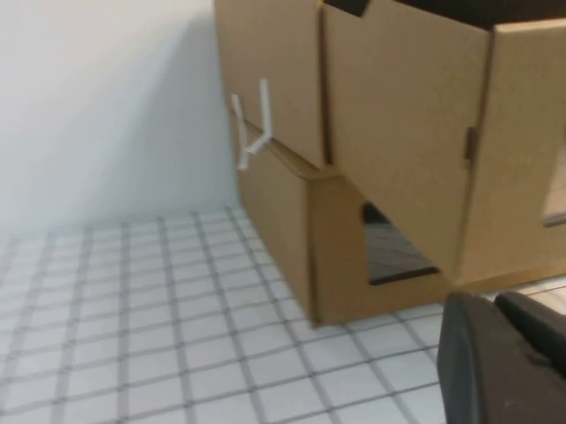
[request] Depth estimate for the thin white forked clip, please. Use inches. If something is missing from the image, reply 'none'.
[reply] ~20.3in
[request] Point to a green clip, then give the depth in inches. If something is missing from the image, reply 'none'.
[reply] none
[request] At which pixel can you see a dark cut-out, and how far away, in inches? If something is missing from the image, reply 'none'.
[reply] (393, 252), 19.3in
